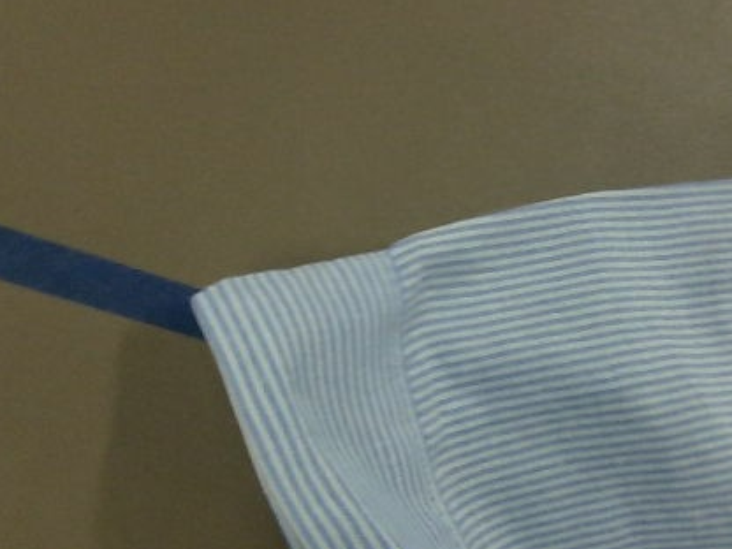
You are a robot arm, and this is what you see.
The spot at [13, 410] appears at a camera distance of 15.8 centimetres.
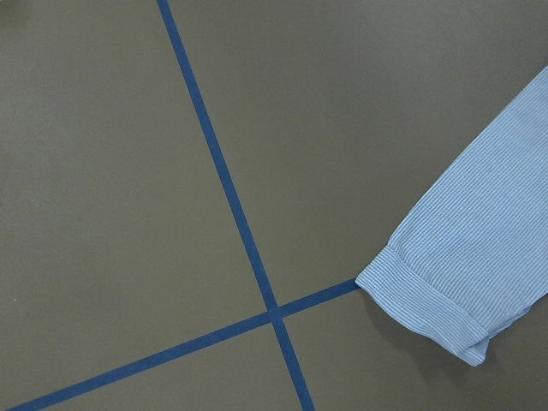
The spot at [387, 76] appears at a camera distance of 37.9 centimetres.
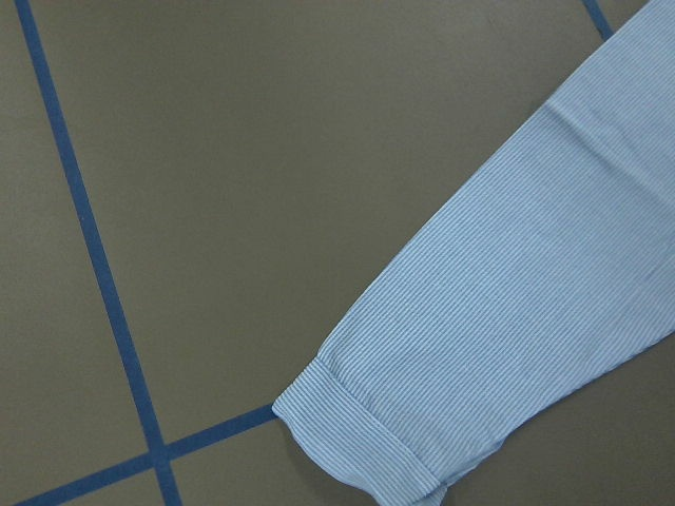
The spot at [616, 221] appears at a camera distance of 33.3 centimetres.
